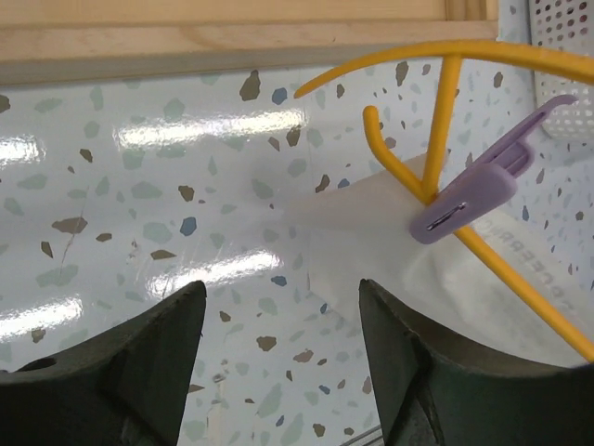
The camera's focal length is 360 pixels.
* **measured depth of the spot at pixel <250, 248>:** 0.313 metres
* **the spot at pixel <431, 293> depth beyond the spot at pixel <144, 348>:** 0.119 metres
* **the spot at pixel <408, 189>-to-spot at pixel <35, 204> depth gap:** 0.084 metres
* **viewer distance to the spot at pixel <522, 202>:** 0.461 metres
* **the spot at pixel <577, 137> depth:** 0.420 metres
